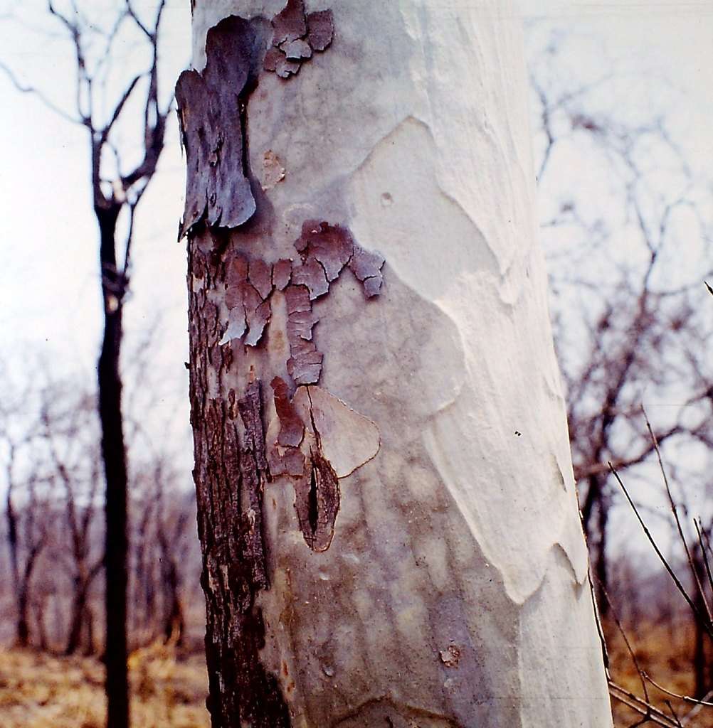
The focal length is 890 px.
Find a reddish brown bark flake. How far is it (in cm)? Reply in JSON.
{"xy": [217, 127], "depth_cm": 77.4}
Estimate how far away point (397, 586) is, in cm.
68.8
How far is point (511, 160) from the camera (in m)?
0.768
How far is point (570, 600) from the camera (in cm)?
72.3
